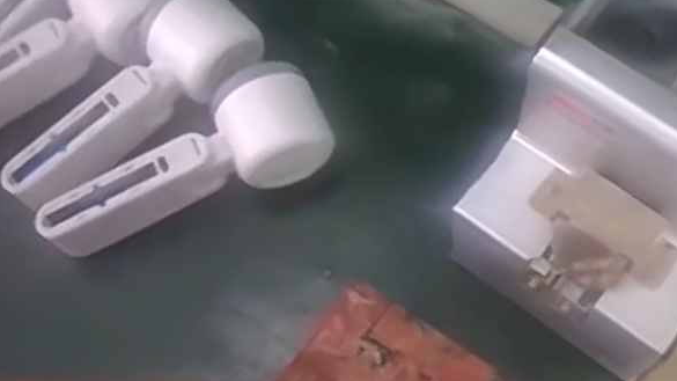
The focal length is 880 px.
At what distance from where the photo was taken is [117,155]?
1.665 ft

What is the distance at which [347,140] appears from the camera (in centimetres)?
55.3

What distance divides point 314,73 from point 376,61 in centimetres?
4.0

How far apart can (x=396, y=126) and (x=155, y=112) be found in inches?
5.81

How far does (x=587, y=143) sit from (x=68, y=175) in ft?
0.922

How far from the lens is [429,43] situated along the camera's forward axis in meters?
0.562

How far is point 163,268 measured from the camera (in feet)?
1.812

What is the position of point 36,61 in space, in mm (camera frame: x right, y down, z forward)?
(-171, -73, 518)

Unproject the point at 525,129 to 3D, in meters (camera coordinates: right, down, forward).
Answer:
(0.094, -0.031, 0.436)

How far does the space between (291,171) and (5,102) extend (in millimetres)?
175

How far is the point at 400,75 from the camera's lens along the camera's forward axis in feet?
1.828

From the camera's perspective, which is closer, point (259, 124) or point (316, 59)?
point (259, 124)

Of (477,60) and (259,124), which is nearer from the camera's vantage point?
(259,124)

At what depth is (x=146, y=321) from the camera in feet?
1.871

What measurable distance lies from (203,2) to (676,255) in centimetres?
29.6

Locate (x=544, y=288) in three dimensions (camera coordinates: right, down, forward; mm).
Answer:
(102, 48, 424)

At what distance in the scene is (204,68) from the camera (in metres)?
0.517

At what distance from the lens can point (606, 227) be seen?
0.405m

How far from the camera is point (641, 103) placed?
0.401 metres

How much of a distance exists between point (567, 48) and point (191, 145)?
0.213 meters
